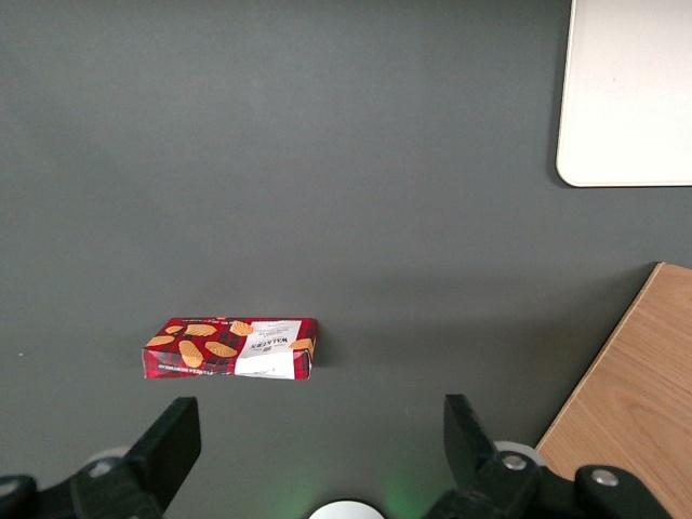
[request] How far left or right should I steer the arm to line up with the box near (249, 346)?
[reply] left: 119 millimeters
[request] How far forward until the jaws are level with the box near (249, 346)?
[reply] 379 millimeters
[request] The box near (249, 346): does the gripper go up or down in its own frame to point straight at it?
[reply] down
